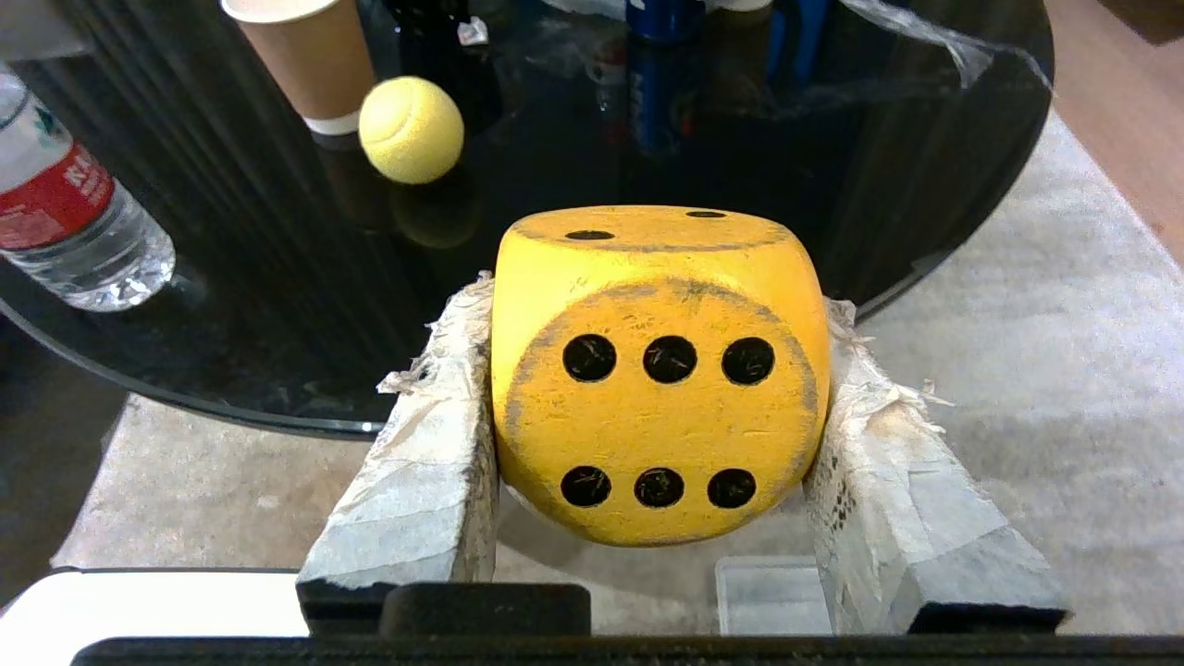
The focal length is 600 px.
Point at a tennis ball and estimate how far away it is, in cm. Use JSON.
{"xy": [409, 118], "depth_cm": 36.0}
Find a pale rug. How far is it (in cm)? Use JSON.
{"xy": [1038, 326], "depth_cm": 82.1}
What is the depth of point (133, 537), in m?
0.728
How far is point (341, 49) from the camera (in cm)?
39.7
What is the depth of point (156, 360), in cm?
33.9
